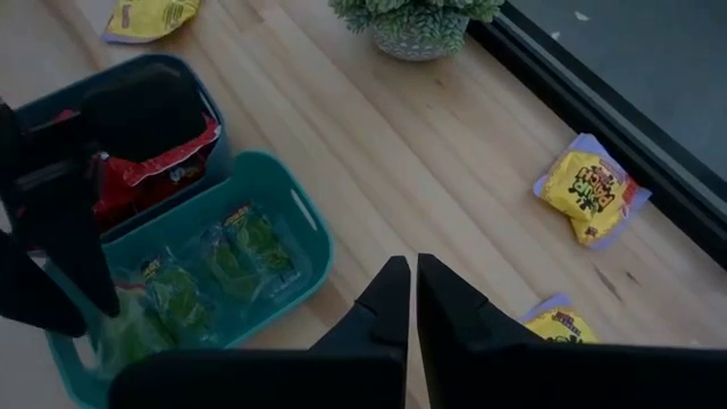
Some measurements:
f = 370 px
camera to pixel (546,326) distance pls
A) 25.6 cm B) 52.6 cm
A)
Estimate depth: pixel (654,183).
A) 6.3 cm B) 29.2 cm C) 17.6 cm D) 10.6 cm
B)
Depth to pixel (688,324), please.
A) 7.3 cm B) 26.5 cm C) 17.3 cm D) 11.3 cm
B)
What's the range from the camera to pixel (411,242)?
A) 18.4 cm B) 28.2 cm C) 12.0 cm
B)
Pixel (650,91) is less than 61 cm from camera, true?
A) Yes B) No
B)
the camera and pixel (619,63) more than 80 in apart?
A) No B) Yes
A)
